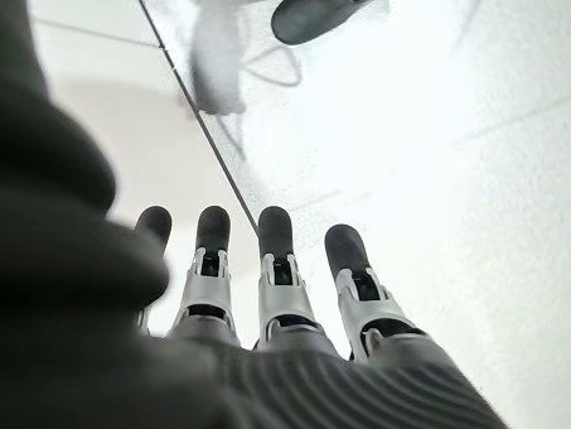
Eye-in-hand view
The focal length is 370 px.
Input: the depth at the spot at (x=426, y=299)? Reply in plain English.
Output: 62.6 cm.
Input: Give me the direct distance from the spot at (x=469, y=148) to the spot at (x=435, y=64). Reply in plain English.
Output: Roughly 11.6 cm in a straight line.
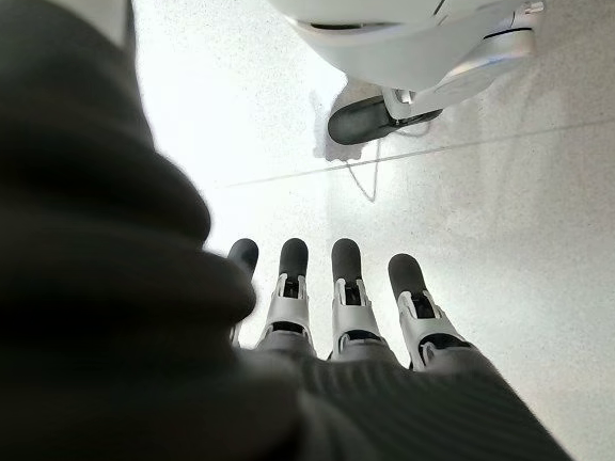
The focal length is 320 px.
Input: the depth at the spot at (x=499, y=249)? Reply in plain English.
Output: 51.7 cm.
Input: Give me the direct distance from the spot at (x=219, y=188) to the spot at (x=595, y=377). Reply in plain English.
Output: Roughly 73.1 cm in a straight line.
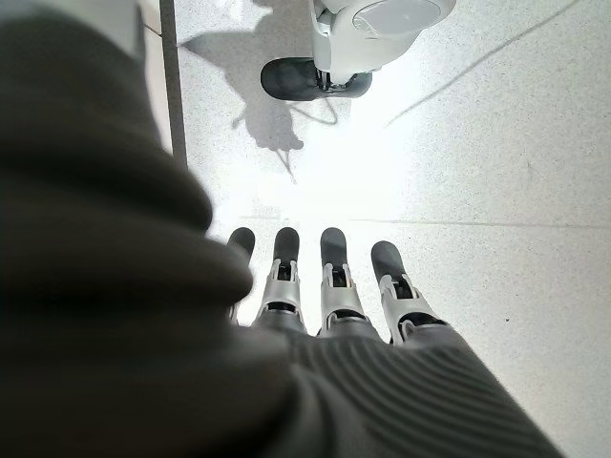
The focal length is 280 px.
Input: the depth at the spot at (x=332, y=93)? Reply in plain English.
Output: 44.3 cm.
Input: Give me the direct distance from the spot at (x=332, y=93) to the spot at (x=561, y=52). Reply in plain English.
Output: Roughly 32.9 cm in a straight line.
